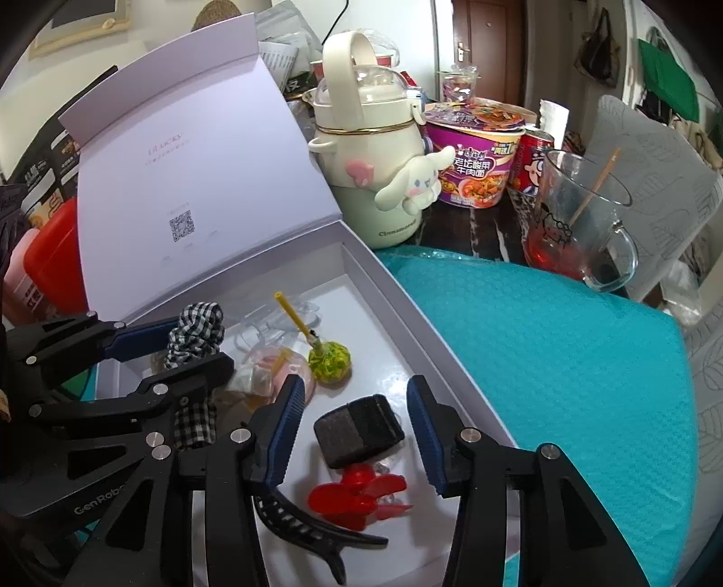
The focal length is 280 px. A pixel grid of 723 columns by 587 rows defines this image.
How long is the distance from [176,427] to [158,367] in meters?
0.060

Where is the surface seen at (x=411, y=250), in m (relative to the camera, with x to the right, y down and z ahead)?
(0.051, -0.052, 0.244)

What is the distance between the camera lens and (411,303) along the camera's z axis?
14.2cm

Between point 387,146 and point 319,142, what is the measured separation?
53 mm

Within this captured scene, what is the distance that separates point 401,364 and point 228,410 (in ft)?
0.378

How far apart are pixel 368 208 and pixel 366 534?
219 mm

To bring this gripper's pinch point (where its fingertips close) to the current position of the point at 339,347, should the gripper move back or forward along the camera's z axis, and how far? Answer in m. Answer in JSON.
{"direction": "forward", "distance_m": 0.040}

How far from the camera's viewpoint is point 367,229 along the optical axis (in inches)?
8.96

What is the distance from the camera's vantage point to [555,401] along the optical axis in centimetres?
14.3

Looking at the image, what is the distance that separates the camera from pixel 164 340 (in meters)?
0.132

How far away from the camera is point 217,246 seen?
0.172m

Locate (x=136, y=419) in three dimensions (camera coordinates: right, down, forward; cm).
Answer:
(-8.3, 4.2, 7.4)

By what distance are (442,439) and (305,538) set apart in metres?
0.099

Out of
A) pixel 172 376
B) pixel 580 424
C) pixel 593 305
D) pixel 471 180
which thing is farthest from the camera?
pixel 471 180

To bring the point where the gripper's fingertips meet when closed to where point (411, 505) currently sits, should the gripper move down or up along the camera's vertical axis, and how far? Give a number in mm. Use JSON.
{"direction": "down", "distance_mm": 65}

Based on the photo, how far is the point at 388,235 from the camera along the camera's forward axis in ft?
0.776

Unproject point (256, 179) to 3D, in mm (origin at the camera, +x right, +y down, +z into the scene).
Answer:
(-72, -93, 178)

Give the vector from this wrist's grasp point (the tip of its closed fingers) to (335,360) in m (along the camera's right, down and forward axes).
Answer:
(-0.013, -0.005, 0.036)

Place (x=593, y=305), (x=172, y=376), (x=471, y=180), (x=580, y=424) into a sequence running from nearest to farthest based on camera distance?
1. (x=172, y=376)
2. (x=580, y=424)
3. (x=593, y=305)
4. (x=471, y=180)

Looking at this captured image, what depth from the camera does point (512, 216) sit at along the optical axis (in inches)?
11.12

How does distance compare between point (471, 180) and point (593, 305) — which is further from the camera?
point (471, 180)

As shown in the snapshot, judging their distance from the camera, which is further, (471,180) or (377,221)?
(471,180)

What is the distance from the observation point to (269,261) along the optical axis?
0.618ft

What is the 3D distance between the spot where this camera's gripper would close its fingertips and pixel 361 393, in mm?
45

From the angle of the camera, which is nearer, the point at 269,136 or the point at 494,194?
the point at 269,136

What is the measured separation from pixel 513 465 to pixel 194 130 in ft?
0.955

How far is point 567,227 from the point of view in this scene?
0.165 meters
